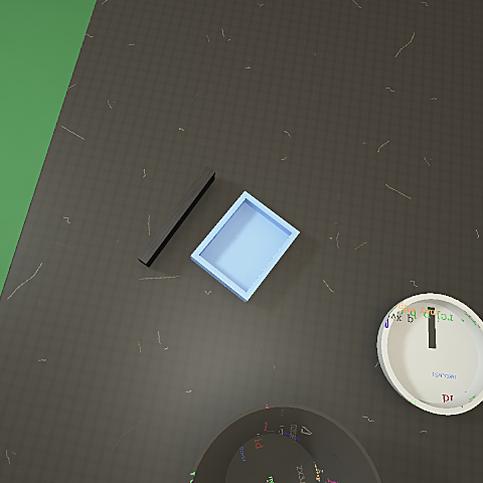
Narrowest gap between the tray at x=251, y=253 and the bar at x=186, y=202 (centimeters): 2.6
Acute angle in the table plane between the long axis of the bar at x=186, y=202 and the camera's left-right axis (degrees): 57
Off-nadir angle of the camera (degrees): 16
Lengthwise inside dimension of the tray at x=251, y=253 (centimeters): 6.8
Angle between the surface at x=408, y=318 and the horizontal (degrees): 0
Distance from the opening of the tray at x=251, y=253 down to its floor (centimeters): 1.0
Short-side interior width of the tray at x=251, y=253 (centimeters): 5.2
